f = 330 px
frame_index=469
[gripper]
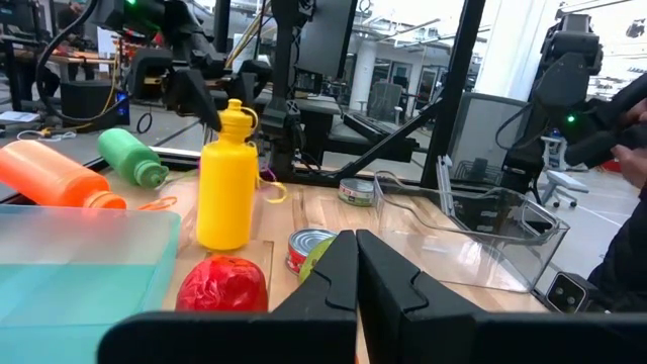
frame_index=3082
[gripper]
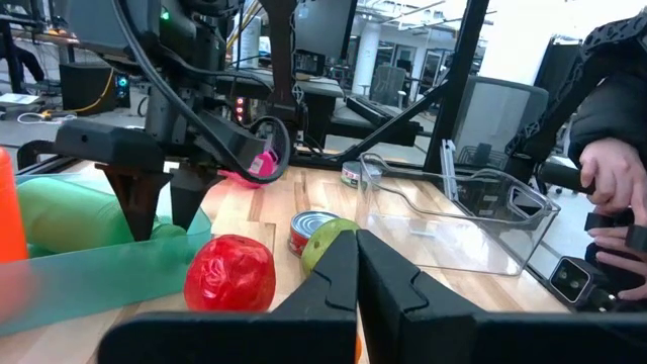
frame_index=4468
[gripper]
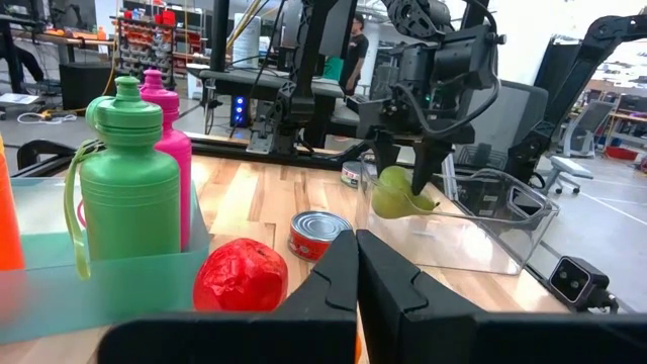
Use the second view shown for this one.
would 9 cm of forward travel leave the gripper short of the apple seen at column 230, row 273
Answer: Yep
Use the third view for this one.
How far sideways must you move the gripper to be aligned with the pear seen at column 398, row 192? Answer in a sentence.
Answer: The off-center distance of the pear seen at column 398, row 192 from the gripper centerline is 8.5 cm right.
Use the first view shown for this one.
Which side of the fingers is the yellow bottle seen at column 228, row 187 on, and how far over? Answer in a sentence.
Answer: Compared with the fingertips, the yellow bottle seen at column 228, row 187 sits off to the side by 13.4 cm left.
